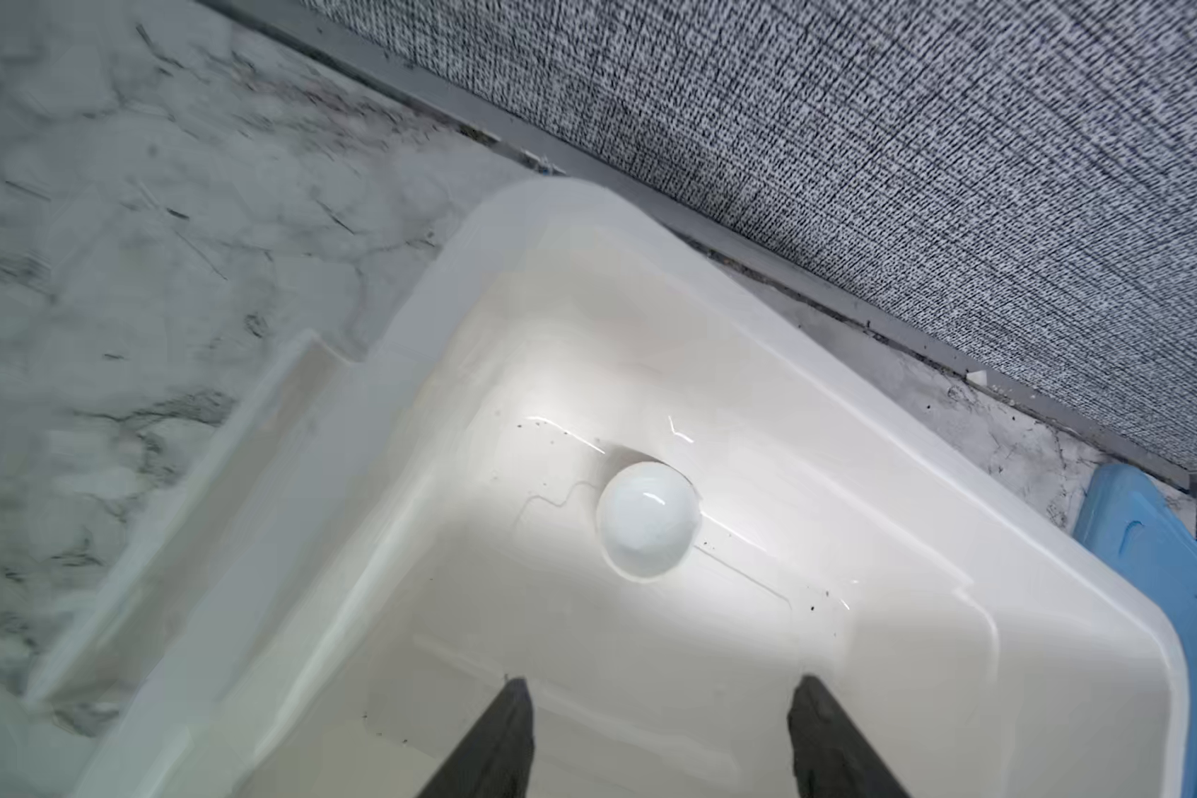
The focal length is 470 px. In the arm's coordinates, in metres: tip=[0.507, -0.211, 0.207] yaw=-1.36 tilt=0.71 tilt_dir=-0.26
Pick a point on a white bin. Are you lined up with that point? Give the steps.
White bin: at (804, 411)
Spot straight below the gripper: (532, 581)
Gap right in the image ≈ 0.073 m
Gap up in the image ≈ 0.070 m
Image right, in the arm's axes = (cos(yaw), sin(yaw)) = (cos(-1.36), sin(-1.36)) = (0.209, -0.978)
Image up, in the arm's axes = (-sin(yaw), cos(yaw)) = (0.978, 0.209)
Move = gap right × image right + gap up × image up = 0.073 × (0.209, -0.978) + 0.070 × (0.978, 0.209) = (0.084, -0.057) m
Target = tip + move = (0.507, -0.211) + (0.084, -0.057) = (0.591, -0.268) m
Length of the move = √(0.084² + (-0.057)²) = 0.102 m
Lined up (within 0.02 m)? 0.102 ≥ 0.02, so no
